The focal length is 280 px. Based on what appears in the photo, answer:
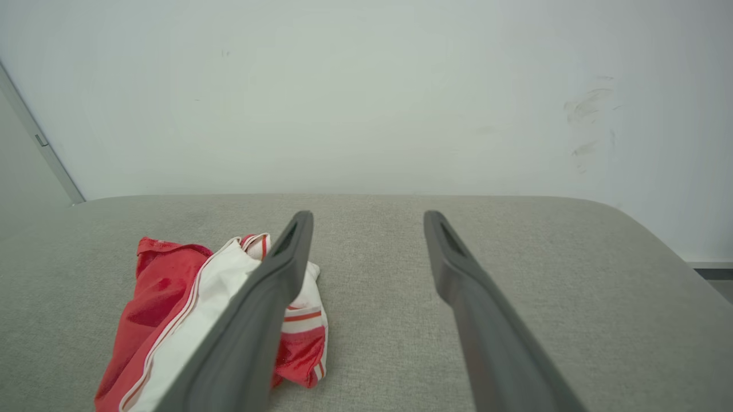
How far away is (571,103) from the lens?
543 mm

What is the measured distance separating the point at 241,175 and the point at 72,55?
488mm

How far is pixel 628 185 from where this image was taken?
0.603 meters

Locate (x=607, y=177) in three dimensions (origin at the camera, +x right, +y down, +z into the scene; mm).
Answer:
(541, -56, 601)

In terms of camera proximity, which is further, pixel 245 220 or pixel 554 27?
pixel 554 27

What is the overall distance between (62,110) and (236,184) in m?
0.516

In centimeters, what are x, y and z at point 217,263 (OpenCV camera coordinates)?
(-12.9, 5.4, 24.1)

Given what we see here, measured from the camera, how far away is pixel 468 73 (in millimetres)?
545

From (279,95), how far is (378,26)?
253 mm

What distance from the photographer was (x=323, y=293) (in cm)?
30.0

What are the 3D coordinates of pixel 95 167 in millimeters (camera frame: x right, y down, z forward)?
(-788, -101, 784)

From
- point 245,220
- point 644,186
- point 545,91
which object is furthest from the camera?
point 644,186

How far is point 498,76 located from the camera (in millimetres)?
540

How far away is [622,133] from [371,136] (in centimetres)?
52.4

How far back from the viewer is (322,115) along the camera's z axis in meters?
0.622

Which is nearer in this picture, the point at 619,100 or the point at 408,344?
the point at 408,344

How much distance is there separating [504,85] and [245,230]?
0.546m

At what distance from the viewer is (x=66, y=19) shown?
0.588 m

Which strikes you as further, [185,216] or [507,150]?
[507,150]

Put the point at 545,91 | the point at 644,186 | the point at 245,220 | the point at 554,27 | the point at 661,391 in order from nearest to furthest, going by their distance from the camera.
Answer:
the point at 661,391 → the point at 245,220 → the point at 554,27 → the point at 545,91 → the point at 644,186

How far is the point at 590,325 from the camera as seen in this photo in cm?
25.0

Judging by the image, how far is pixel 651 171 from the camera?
1.907ft

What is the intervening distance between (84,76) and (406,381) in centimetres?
95.8
